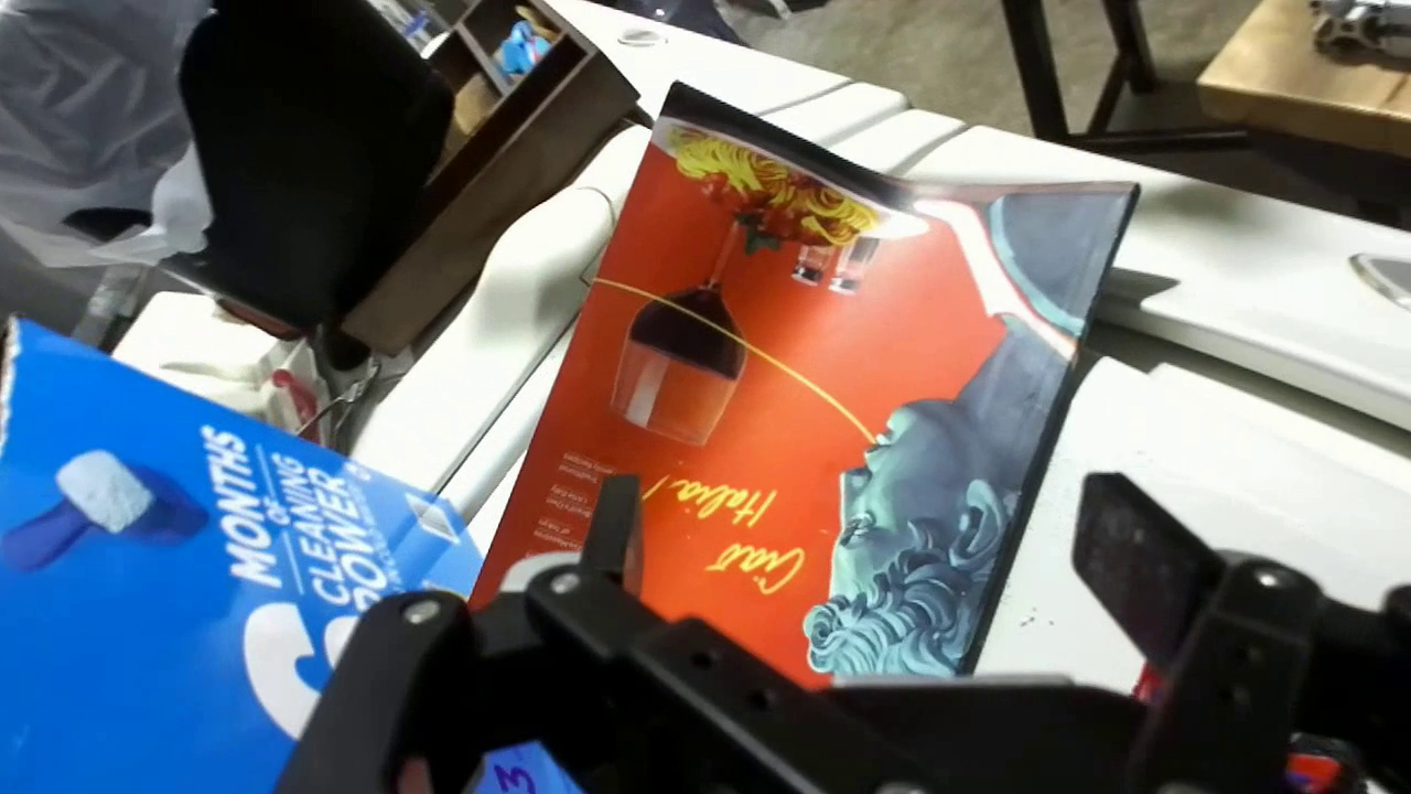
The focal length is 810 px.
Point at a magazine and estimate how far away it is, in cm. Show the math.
Location: (816, 373)
Edge pixels: (580, 319), (1041, 474)
Size in the image = sqrt((1041 - 580)^2 + (474 - 319)^2) = 486 px
True size ≈ 21.9 cm
Distance = focal length * true size / size in the image = 810 * 21.9 / 486 = 36.5 cm
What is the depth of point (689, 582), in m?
0.382
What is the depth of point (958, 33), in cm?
209.6
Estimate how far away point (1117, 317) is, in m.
0.356
